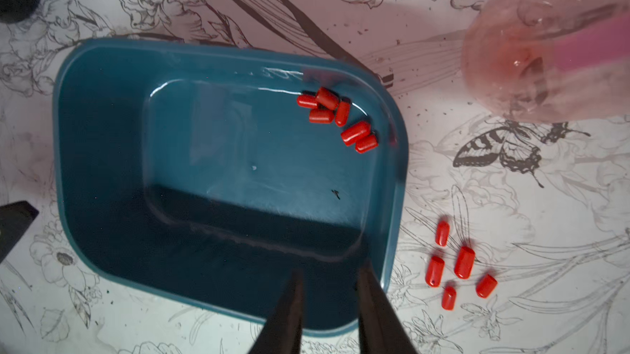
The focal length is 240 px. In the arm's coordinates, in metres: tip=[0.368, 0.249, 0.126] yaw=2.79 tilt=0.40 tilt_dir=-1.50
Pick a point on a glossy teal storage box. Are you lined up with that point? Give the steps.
Glossy teal storage box: pixel (212, 193)
Going straight down, the gripper lands at: (355, 197)
Gap right in the image ≈ -0.135 m
Gap up in the image ≈ -0.005 m
Image right, in the arm's axes = (cos(yaw), sin(yaw)) = (cos(2.79), sin(2.79)) = (-0.939, 0.344)
Image up, in the arm's axes = (-sin(yaw), cos(yaw)) = (-0.344, -0.939)
Move = gap right × image right + gap up × image up = -0.135 × (-0.939, 0.344) + (-0.005) × (-0.344, -0.939) = (0.128, -0.042) m
Target = tip + move = (0.368, 0.249) + (0.128, -0.042) = (0.496, 0.207) m
Distance to move = √(0.128² + (-0.042)²) = 0.135 m
Lined up (within 0.02 m)? 0.135 ≥ 0.02, so no
